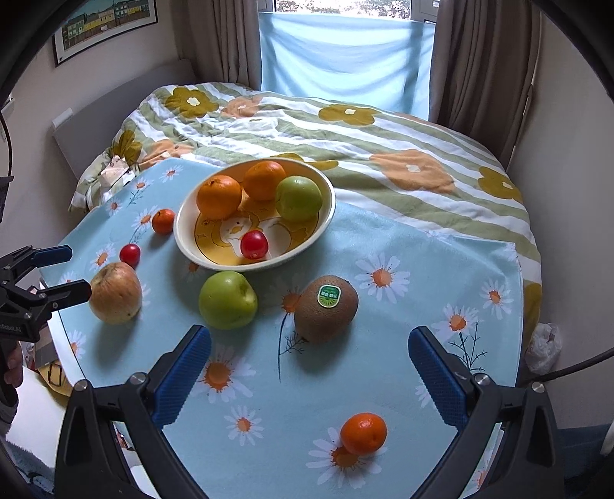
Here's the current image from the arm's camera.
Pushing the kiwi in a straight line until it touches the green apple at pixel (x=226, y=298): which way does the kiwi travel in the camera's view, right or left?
left
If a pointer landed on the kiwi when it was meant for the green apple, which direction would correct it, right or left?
left
